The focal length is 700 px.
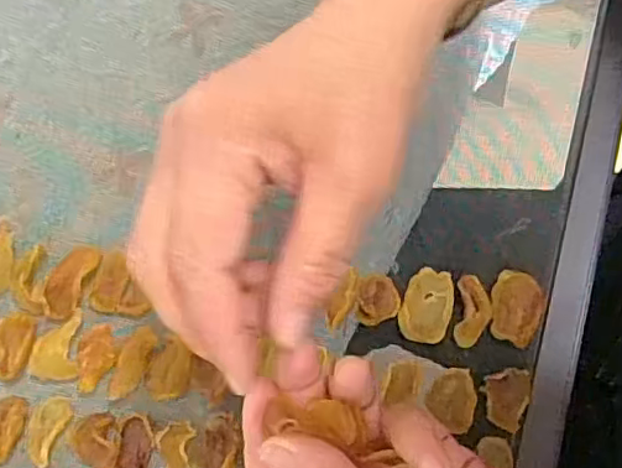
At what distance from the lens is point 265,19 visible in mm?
415

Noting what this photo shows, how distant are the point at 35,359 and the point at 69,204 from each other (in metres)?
0.080

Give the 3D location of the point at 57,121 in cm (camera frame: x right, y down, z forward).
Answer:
(-12.9, -5.5, 40.5)

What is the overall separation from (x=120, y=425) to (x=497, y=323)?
0.181m

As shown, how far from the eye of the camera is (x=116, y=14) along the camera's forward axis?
16.70 inches

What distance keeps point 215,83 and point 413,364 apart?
158 mm

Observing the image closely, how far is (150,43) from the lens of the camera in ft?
1.364

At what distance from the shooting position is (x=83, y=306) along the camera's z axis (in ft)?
1.172

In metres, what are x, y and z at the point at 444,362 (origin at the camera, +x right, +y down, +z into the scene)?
(0.062, 0.060, 0.316)

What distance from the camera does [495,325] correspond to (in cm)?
31.6

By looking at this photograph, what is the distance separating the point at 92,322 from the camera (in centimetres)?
35.3

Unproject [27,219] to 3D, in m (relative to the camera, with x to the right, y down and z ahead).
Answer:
(-0.138, -0.004, 0.380)

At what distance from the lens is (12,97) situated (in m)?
0.415

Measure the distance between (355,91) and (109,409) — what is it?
0.198 meters

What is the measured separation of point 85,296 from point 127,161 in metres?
0.074

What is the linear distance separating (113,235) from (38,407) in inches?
3.53

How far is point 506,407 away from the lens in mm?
304

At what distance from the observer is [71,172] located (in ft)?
1.277
